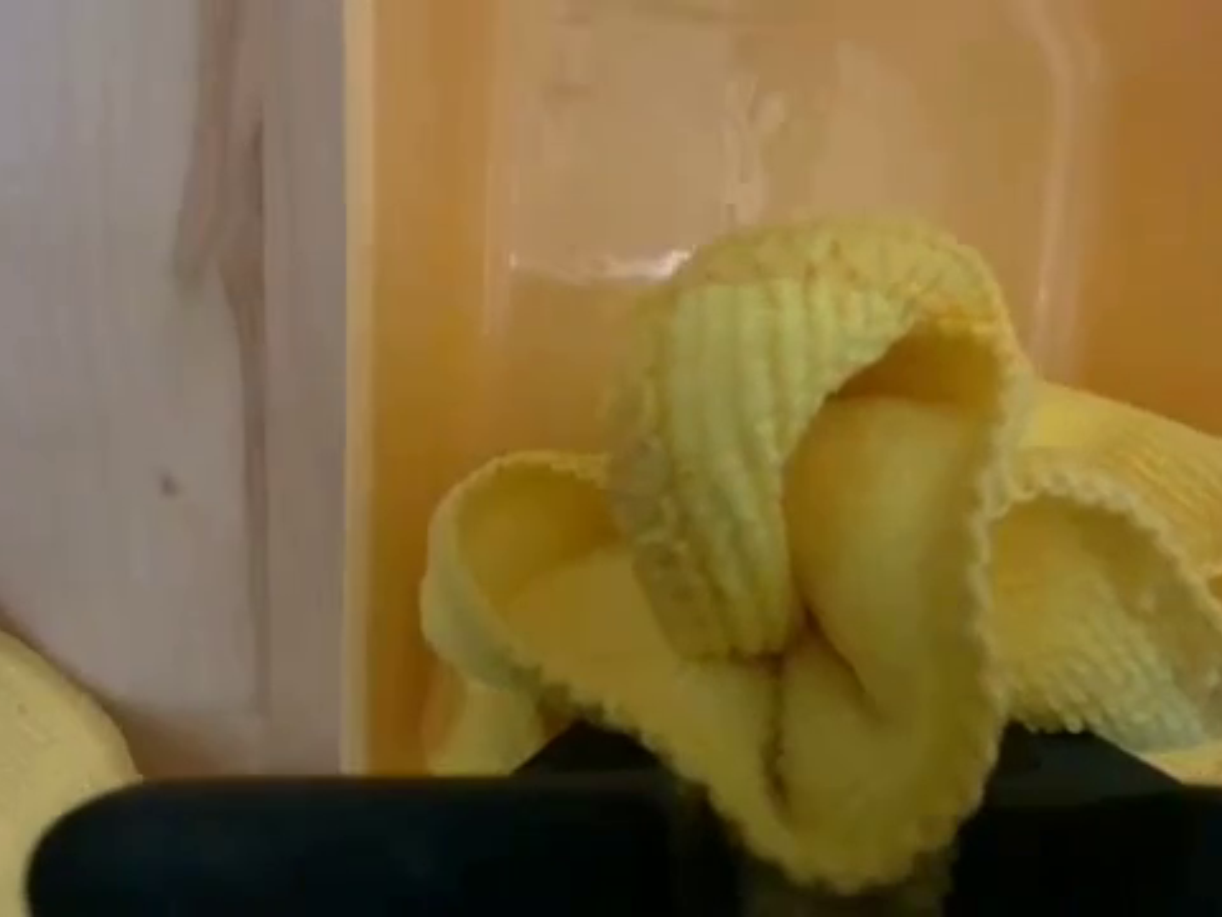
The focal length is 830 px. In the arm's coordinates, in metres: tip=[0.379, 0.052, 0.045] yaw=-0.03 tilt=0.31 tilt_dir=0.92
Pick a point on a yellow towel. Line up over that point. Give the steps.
Yellow towel: at (892, 548)
Going straight down, the gripper lands at: (743, 546)
Error right in the picture ≈ -0.004 m
Error up in the picture ≈ 0.016 m
Picture right, in the arm's axes = (cos(yaw), sin(yaw)) = (cos(-0.03), sin(-0.03)) = (1.000, -0.030)
Picture up, in the arm's axes = (-sin(yaw), cos(yaw)) = (0.030, 1.000)
Move = error right × picture right + error up × picture up = -0.004 × (1.000, -0.030) + 0.016 × (0.030, 1.000) = (-0.004, 0.016) m
Target = tip + move = (0.379, 0.052) + (-0.004, 0.016) = (0.375, 0.068) m
Distance to move = √((-0.004)² + 0.016²) = 0.016 m
Lined up before the move (within 0.02 m)? 0.016 < 0.02, so yes
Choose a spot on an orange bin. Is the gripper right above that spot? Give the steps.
Orange bin: at (596, 123)
Going straight down, the gripper lands at: (743, 546)
Error right in the picture ≈ -0.024 m
Error up in the picture ≈ 0.070 m
Picture right, in the arm's axes = (cos(yaw), sin(yaw)) = (cos(-0.03), sin(-0.03)) = (1.000, -0.030)
Picture up, in the arm's axes = (-sin(yaw), cos(yaw)) = (0.030, 1.000)
Move = error right × picture right + error up × picture up = -0.024 × (1.000, -0.030) + 0.070 × (0.030, 1.000) = (-0.022, 0.071) m
Target = tip + move = (0.379, 0.052) + (-0.022, 0.071) = (0.357, 0.123) m
Distance to move = √((-0.022)² + 0.071²) = 0.074 m
Lined up (within 0.02 m)? 0.074 ≥ 0.02, so no
